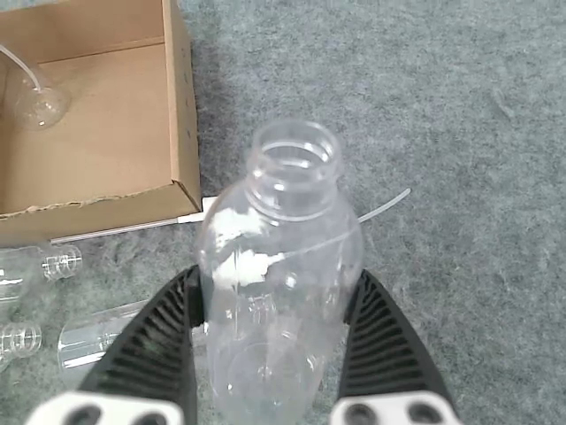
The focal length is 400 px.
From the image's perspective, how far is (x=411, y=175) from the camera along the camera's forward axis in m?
0.27

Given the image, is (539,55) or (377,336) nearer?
(377,336)

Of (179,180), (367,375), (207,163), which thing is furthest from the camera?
(207,163)

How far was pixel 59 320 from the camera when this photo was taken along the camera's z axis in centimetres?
24.1

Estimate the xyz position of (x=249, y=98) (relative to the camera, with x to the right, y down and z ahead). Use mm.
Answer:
(-32, -86, 301)

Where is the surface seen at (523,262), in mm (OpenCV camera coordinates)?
(139, 30, 241)

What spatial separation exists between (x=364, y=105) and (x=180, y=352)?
9.53 inches

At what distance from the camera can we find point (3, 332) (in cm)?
23.9

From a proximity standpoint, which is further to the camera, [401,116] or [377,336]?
[401,116]

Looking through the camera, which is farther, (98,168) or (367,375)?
(98,168)

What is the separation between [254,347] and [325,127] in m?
0.19

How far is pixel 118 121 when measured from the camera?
11.77 inches

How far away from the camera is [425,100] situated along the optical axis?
29.3cm

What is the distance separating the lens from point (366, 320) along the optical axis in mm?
106

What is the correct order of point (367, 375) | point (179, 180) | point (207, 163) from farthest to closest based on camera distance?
1. point (207, 163)
2. point (179, 180)
3. point (367, 375)

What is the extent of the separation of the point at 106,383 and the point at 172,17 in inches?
10.12

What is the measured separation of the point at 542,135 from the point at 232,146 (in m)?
0.22

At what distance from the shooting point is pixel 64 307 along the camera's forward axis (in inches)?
9.60

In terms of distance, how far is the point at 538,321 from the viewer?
0.23 meters

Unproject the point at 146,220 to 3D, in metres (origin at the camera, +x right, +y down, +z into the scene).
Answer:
(-0.093, 0.005, 0.254)

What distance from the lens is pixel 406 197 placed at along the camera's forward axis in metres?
0.26

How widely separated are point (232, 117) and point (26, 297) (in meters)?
0.18
